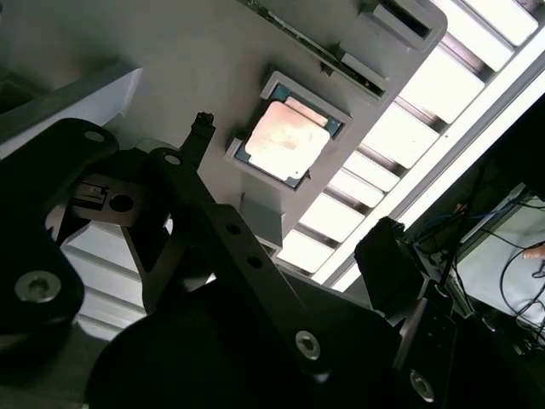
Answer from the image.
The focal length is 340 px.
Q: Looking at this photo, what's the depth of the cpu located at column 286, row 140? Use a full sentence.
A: The depth at the cpu located at column 286, row 140 is 20.9 cm.
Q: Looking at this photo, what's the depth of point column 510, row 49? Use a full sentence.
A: The depth at point column 510, row 49 is 20.2 cm.
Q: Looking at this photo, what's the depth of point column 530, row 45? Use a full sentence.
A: The depth at point column 530, row 45 is 20.1 cm.
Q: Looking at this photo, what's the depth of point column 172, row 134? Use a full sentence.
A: The depth at point column 172, row 134 is 22.2 cm.
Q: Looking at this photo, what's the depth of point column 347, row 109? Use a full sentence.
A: The depth at point column 347, row 109 is 21.2 cm.
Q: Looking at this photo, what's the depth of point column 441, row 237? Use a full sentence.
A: The depth at point column 441, row 237 is 126.6 cm.
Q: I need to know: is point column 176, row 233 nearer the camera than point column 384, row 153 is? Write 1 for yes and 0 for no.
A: 1
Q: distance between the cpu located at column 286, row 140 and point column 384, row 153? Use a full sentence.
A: As the crow flies, the cpu located at column 286, row 140 to point column 384, row 153 is 7.7 cm.
